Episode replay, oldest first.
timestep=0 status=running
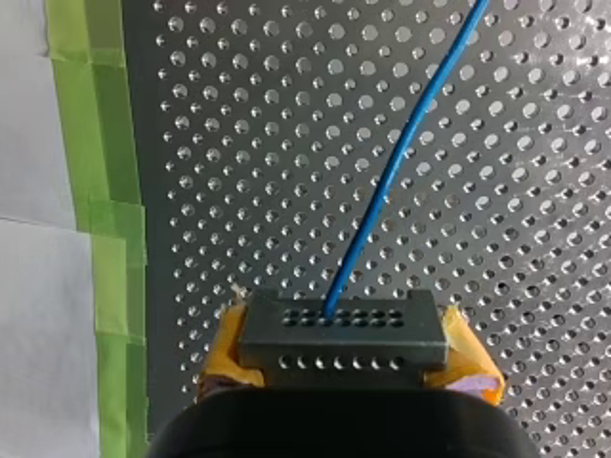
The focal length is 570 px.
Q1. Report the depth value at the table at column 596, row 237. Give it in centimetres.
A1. 36.5 centimetres.

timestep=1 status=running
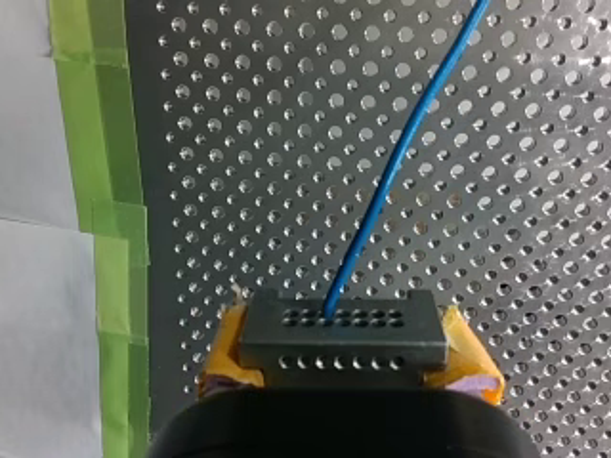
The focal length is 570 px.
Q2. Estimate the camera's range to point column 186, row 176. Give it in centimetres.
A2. 39.8 centimetres.

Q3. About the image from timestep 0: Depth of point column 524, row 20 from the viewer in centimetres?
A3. 33.1 centimetres.

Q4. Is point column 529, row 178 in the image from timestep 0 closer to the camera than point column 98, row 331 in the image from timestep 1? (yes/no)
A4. Yes.

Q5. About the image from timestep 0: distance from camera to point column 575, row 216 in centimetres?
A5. 36.3 centimetres.

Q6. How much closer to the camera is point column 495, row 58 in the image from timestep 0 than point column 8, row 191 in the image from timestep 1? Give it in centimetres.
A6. 8.7 centimetres.

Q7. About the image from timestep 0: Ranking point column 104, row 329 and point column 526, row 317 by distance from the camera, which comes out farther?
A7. Point column 104, row 329.

